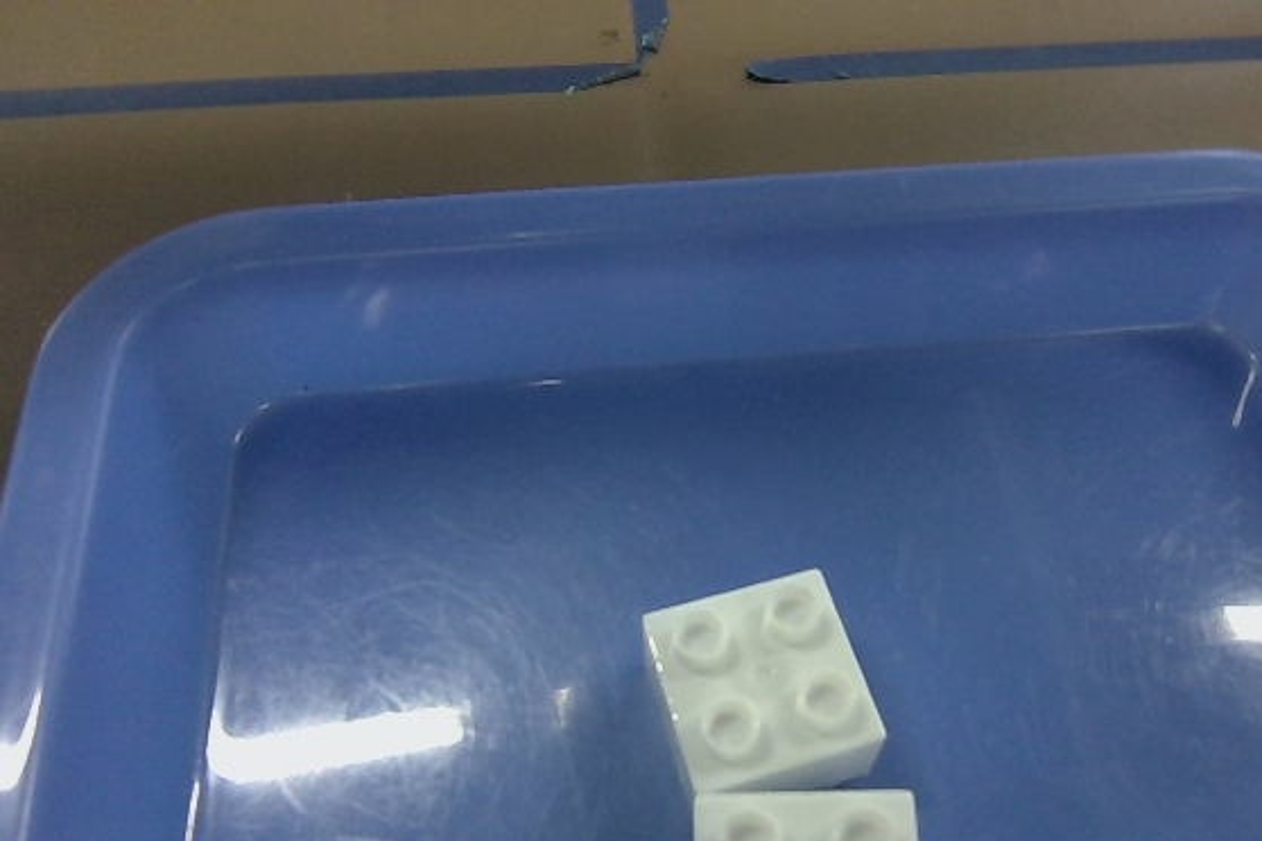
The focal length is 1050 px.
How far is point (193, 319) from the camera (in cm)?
19.9
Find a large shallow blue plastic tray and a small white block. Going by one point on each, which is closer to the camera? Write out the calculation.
Large shallow blue plastic tray: pixel (365, 475), depth ≈ 21.0 cm
Small white block: pixel (761, 679), depth ≈ 17.0 cm
Comparison: 17.0 < 21.0
Closer: small white block
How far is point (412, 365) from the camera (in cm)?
21.7
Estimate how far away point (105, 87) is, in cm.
26.5
